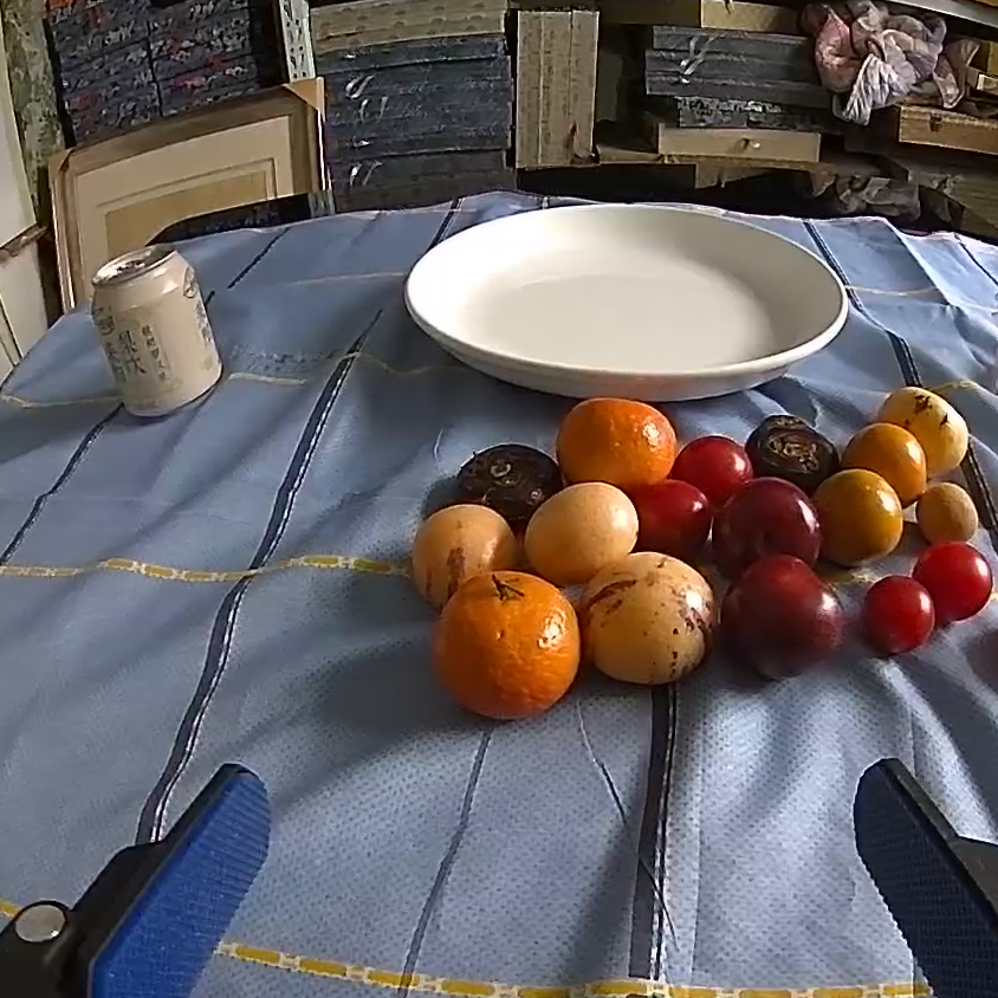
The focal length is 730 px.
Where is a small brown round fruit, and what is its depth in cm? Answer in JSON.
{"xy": [466, 539], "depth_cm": 25.1}
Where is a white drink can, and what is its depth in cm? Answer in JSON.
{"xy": [150, 315], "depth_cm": 33.1}
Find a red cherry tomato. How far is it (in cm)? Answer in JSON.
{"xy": [952, 571], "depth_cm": 24.1}
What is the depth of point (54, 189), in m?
1.14
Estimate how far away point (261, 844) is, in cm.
10.7
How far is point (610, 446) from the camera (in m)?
0.27
